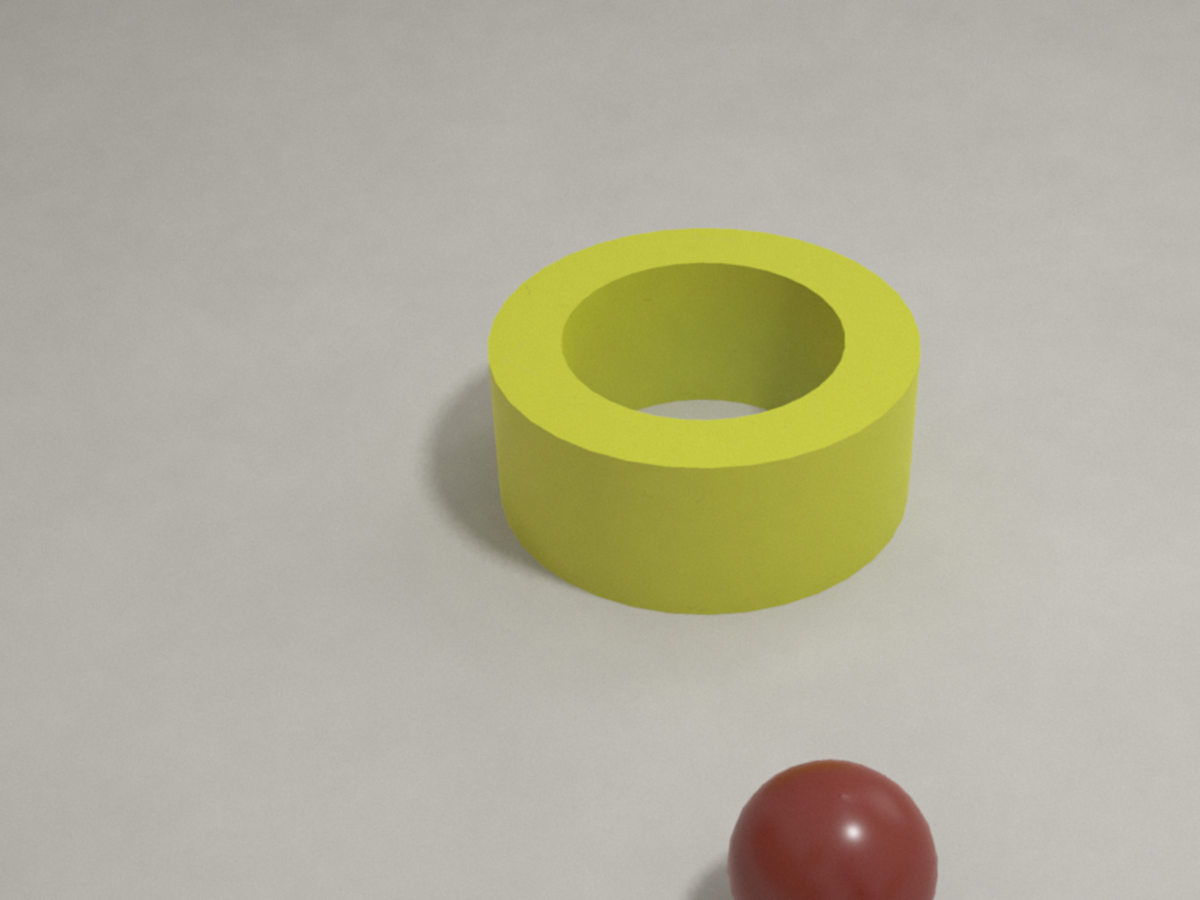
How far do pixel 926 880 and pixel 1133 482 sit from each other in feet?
0.600

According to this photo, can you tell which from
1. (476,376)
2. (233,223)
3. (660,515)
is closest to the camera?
(660,515)

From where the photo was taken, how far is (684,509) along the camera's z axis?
435mm

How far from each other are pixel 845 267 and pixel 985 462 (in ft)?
0.225

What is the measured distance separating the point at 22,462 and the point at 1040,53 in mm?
433

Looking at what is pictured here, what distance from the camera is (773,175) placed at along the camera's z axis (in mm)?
641

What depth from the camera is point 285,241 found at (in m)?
0.616

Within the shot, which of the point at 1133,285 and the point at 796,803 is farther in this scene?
the point at 1133,285

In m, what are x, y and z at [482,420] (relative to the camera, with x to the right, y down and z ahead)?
(-0.035, -0.009, 0.527)

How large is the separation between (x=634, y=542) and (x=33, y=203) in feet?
1.034

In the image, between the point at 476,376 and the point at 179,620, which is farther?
the point at 476,376

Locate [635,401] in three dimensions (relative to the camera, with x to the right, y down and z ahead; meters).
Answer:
(0.011, -0.014, 0.526)

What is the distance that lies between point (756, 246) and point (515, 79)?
0.238 metres

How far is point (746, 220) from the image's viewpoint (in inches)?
24.26

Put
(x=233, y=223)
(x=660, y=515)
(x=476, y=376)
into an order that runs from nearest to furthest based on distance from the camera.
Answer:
(x=660, y=515) < (x=476, y=376) < (x=233, y=223)

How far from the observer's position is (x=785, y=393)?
51.8 cm

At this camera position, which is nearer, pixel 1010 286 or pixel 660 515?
pixel 660 515

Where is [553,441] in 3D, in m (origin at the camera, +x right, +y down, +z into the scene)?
(-0.012, -0.002, 0.441)

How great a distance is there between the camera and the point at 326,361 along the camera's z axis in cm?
55.5

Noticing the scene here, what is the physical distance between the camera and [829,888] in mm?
341

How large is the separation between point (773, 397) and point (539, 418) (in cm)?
10.2

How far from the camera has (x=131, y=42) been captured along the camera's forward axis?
2.481 feet

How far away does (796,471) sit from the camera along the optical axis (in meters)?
0.432
